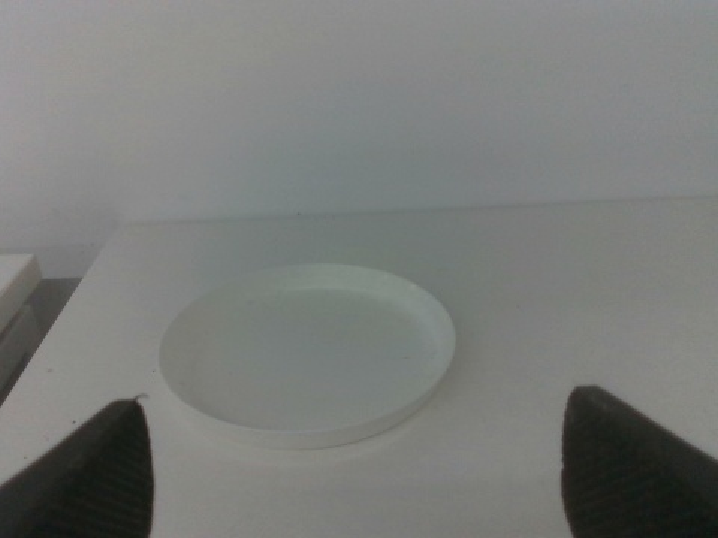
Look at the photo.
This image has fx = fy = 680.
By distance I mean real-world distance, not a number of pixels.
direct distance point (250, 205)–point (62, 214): 7 inches
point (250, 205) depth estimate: 25 inches
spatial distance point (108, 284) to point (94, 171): 5 inches
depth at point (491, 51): 22 inches
